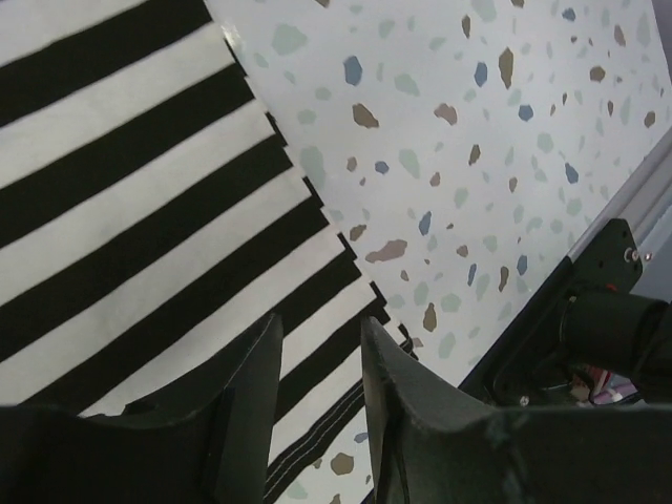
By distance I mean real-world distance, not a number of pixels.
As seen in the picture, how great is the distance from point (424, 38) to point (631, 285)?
29.7 cm

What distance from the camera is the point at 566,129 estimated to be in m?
0.325

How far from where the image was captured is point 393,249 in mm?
260

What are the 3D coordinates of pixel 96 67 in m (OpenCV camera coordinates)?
(-0.106, -0.081, 0.174)

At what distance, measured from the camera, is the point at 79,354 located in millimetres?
185

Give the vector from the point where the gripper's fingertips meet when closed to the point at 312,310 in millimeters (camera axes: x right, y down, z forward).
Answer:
(-10, 7, 90)

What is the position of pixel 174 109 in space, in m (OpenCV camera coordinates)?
(-0.079, -0.068, 0.190)

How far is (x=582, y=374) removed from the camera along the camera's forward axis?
339 mm

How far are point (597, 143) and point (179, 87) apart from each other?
1.096ft

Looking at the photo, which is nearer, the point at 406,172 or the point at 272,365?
the point at 272,365

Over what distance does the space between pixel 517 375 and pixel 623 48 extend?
0.291m

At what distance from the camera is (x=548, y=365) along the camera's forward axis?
325 mm

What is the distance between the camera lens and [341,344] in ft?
0.824

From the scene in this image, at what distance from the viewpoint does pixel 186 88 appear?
0.191 m

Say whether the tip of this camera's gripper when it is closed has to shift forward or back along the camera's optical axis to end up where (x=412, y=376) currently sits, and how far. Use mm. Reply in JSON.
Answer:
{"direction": "back", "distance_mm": 59}

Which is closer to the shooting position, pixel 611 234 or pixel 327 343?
pixel 327 343

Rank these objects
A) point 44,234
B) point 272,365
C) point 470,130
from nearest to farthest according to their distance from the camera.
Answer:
point 272,365, point 44,234, point 470,130

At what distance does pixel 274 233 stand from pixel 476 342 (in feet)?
0.589

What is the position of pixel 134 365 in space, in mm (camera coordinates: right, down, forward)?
(-101, 54, 197)

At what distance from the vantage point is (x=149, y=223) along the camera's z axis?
0.192m

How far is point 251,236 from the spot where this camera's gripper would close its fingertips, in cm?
8.6

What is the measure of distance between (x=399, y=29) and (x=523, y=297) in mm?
218

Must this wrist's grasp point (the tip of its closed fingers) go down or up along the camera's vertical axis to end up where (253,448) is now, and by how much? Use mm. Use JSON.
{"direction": "down", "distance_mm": 22}

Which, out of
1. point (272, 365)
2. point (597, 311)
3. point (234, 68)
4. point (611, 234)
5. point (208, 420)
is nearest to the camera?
point (208, 420)

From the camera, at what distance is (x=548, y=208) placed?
327 mm

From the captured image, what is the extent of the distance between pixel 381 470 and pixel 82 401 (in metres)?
0.168

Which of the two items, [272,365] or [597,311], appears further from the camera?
[597,311]
